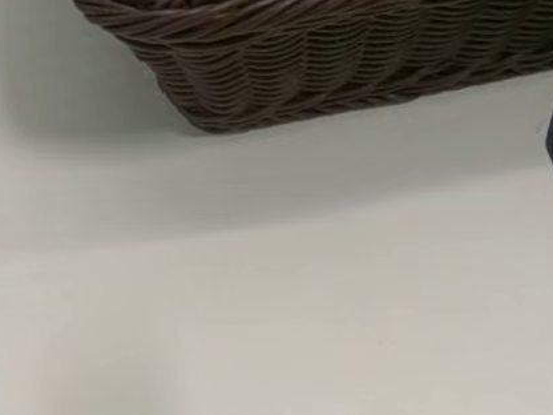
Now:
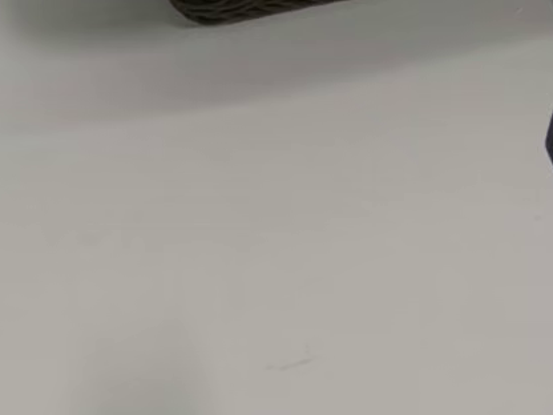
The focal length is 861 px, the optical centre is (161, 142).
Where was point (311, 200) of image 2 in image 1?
[328, 345]
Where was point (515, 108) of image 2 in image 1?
[543, 244]
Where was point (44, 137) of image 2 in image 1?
[43, 259]
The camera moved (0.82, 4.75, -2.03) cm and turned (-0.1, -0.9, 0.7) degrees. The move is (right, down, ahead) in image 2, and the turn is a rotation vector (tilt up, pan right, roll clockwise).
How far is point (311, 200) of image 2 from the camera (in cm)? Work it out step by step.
In image 1: (328, 345)
Lens distortion: small
Corrected for the turn = (328, 345) rotated by (0.1, 0.9, -0.7) degrees = (344, 342)
Parallax in y = 342 − 200 = 142 px
Pixels from centre = 342 − 142 = 200 px
Depth = (focal length × move down − pixels from centre × move ahead) / parallax = (861 × 4.75 − 200 × (-2.03)) / 142 = (4089.75 − (-406)) / 142 = 4495.75 / 142 = 31.7 cm
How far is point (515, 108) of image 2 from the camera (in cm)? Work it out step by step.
In image 1: (543, 244)
Lens distortion: small
Corrected for the turn = (543, 244) rotated by (0.1, 0.9, -0.7) degrees = (560, 238)
Parallax in y = 238 − 108 = 130 px
Pixels from centre = 238 − 142 = 96 px
Depth = (focal length × move down − pixels from centre × move ahead) / parallax = (861 × 4.75 − 96 × (-2.03)) / 130 = (4089.75 − (-194.88)) / 130 = 4284.63 / 130 = 33.0 cm
